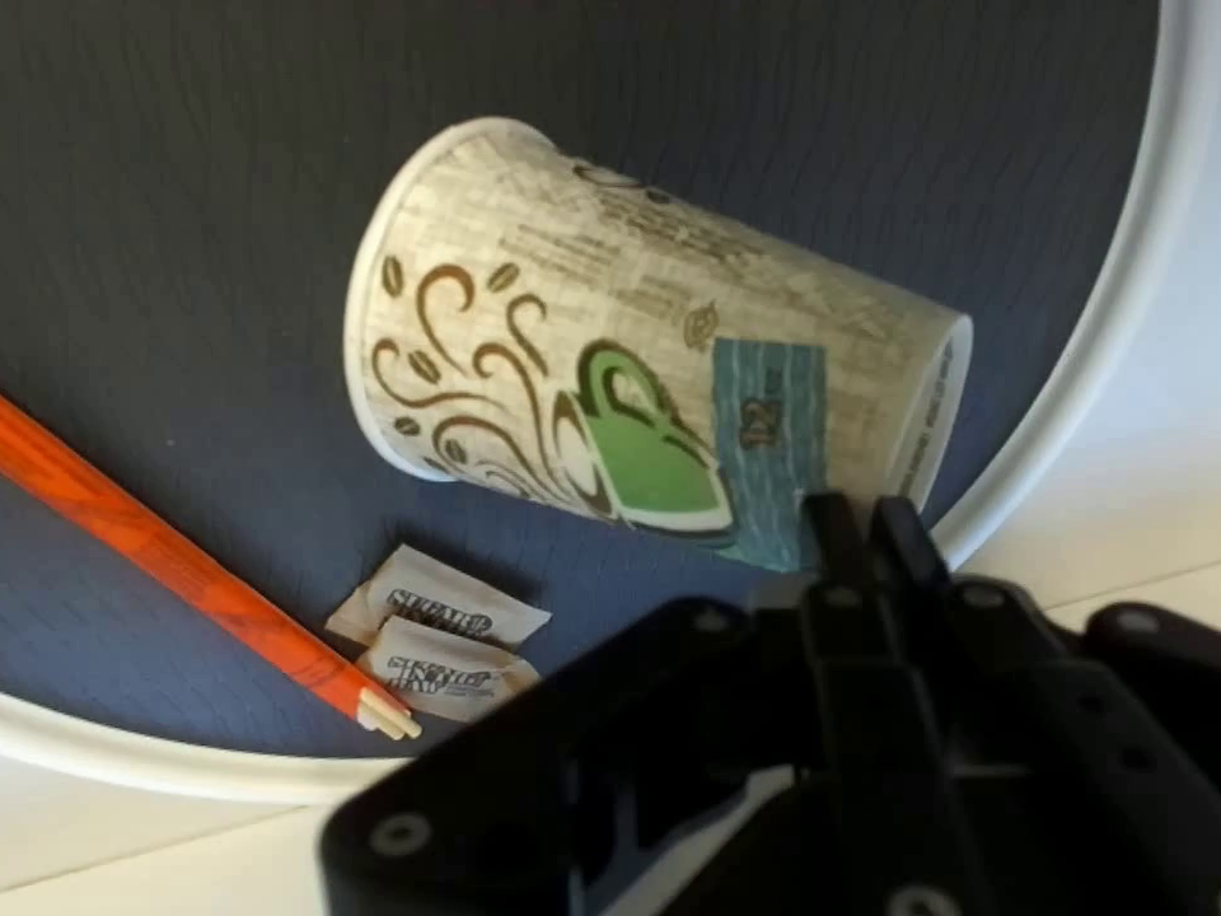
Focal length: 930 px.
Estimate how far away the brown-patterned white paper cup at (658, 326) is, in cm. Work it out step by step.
Physical span ≈ 6.3 cm
Edge pixels: (604, 521), (692, 206)
Span in pixels = sqrt((692 - 604)^2 + (521 - 206)^2) = 327 px
Distance = focal length * physical span / span in pixels = 930 * 6.3 / 327 = 17.9 cm
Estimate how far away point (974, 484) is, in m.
0.34
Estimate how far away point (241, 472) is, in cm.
27.7
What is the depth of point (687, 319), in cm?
16.4
